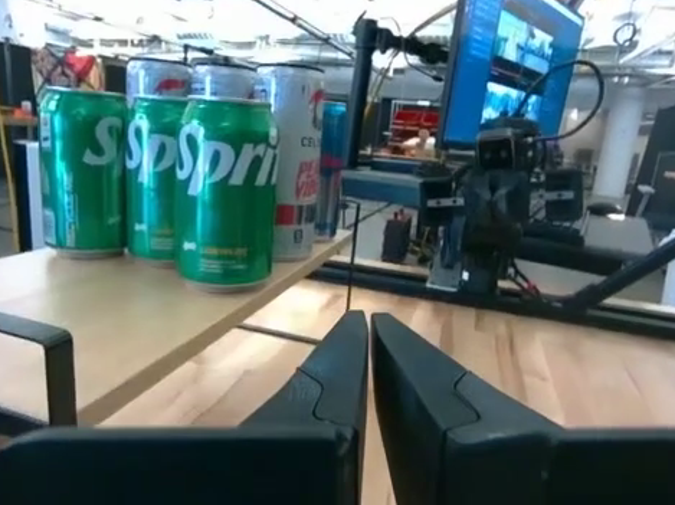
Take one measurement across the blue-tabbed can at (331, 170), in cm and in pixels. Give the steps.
Actual size ≈ 13.4 cm
Endpoints: (327, 241), (336, 102)
Size in the image = sqrt((336 - 327)^2 + (241 - 102)^2) = 139 px
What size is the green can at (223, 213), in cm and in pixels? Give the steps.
Actual size ≈ 11.6 cm
Endpoints: (220, 289), (230, 99)
Size in the image = sqrt((230 - 220)^2 + (289 - 99)^2) = 190 px
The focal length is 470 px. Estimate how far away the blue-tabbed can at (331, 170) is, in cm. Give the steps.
Depth = focal length * actual size / size in the image = 470 * 13.4 / 139 = 45.3 cm
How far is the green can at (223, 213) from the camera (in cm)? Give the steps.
Depth = focal length * actual size / size in the image = 470 * 11.6 / 190 = 28.7 cm
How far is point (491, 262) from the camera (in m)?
0.725
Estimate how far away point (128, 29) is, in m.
5.043
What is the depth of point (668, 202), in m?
3.666
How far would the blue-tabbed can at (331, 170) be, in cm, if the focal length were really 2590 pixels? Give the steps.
Depth = focal length * actual size / size in the image = 2590 * 13.4 / 139 = 249.7 cm
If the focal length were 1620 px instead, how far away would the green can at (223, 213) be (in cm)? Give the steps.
Depth = focal length * actual size / size in the image = 1620 * 11.6 / 190 = 98.9 cm
